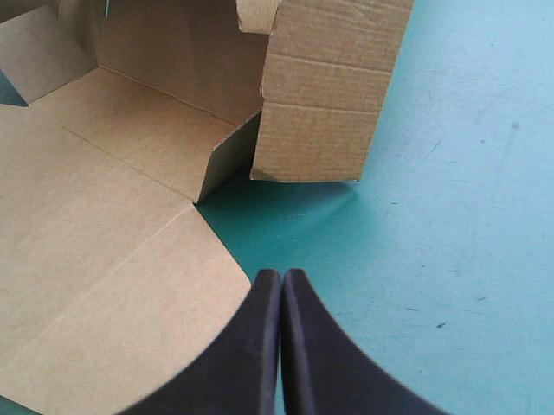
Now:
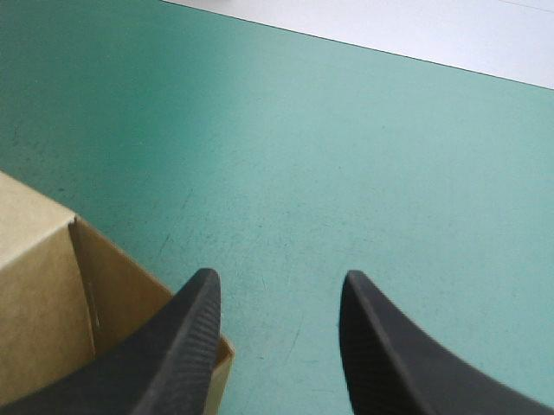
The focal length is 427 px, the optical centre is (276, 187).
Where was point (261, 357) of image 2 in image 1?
[399, 157]
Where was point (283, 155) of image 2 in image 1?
[432, 37]
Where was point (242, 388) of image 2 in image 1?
[378, 173]
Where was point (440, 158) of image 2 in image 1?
out of view
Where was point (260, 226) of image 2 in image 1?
[405, 78]
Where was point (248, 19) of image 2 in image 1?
out of view
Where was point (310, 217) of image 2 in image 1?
[458, 74]
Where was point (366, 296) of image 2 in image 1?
on the gripper
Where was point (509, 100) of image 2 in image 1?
out of view
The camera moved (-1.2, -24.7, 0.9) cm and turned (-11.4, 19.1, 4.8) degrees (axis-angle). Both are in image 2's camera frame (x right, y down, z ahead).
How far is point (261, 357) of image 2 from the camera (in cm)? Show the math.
In image 1: (399, 157)
Lens distortion: small
Without the rotation = (399, 157) rotated by (11.4, -19.1, -4.8) degrees = (248, 67)
Parallax in y = 67 - 357 = -290 px
Pixels from centre = 67 - 187 = -120 px
Depth = (focal length · move down - pixels from centre · move ahead) / parallax = (427 · (-24.7) - (-120) · 0.9) / (-290) = (-10546.9 - (-108)) / (-290) = -10438.9 / (-290) = 36.0 cm
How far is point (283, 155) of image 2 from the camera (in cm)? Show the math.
In image 1: (432, 37)
Lens distortion: small
Without the rotation = (432, 37) rotated by (11.4, -19.1, -4.8) degrees = (273, -62)
Parallax in y = -62 - 155 = -217 px
Pixels from centre = -62 - 187 = -249 px
Depth = (focal length · move down - pixels from centre · move ahead) / parallax = (427 · (-24.7) - (-249) · 0.9) / (-217) = (-10546.9 - (-224.1)) / (-217) = -10322.8 / (-217) = 47.6 cm
